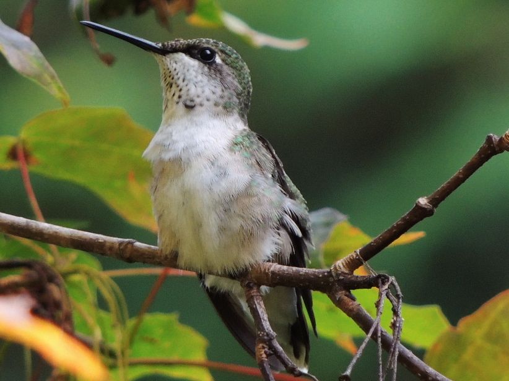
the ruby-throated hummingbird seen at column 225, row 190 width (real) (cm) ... 2.6
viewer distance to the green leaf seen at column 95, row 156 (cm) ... 19.5
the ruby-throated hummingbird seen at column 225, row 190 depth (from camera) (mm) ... 184
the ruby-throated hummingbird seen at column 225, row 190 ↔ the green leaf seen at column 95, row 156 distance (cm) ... 2.9
